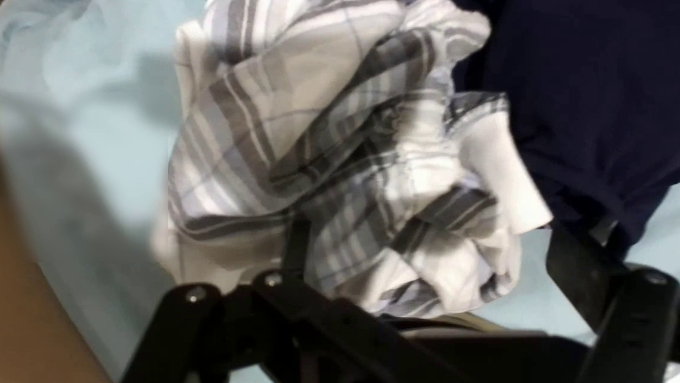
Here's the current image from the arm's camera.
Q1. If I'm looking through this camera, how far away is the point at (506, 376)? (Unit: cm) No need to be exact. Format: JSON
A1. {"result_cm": 8}

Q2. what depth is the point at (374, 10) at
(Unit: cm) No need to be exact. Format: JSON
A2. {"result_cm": 20}

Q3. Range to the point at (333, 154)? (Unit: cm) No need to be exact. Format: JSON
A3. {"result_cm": 19}

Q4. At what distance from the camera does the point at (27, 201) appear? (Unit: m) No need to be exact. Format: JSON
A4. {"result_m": 0.34}

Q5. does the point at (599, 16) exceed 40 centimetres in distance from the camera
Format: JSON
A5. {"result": false}

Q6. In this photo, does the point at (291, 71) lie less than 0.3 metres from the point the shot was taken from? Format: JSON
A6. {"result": true}

